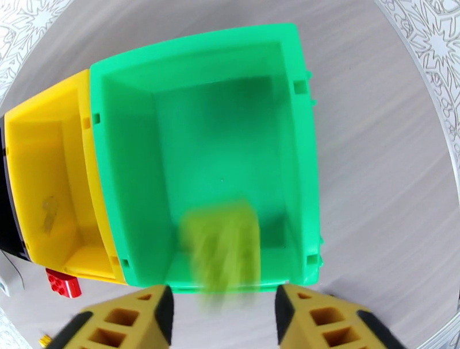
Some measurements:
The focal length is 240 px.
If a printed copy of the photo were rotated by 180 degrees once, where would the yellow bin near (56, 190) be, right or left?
right
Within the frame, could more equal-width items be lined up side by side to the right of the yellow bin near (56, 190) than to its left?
yes
